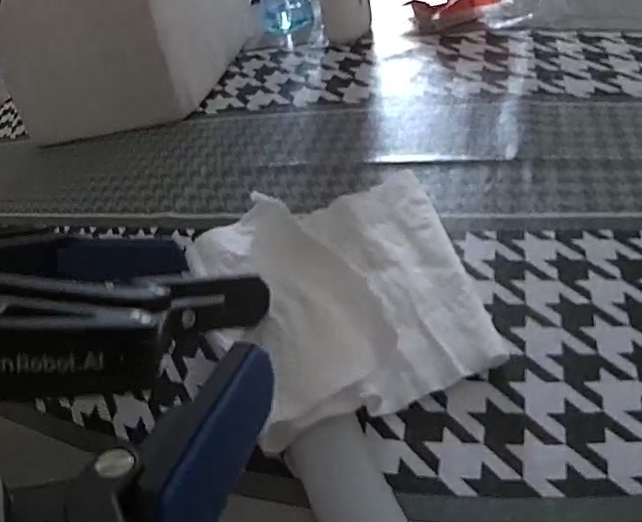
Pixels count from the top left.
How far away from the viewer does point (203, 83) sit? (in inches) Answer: 14.5 inches
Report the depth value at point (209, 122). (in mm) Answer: 344 millimeters
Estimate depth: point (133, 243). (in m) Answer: 0.214 meters
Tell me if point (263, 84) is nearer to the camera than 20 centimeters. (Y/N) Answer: N
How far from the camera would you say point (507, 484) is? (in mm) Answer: 131 millimeters
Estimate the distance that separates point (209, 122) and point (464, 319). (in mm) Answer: 238 millimeters
